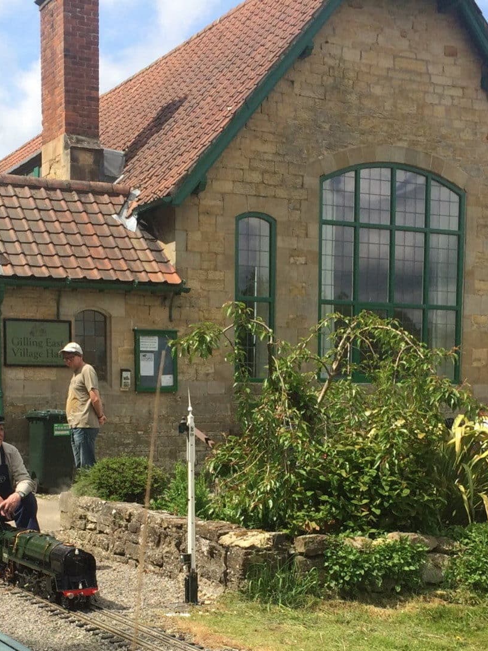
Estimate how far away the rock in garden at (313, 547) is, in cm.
742.6
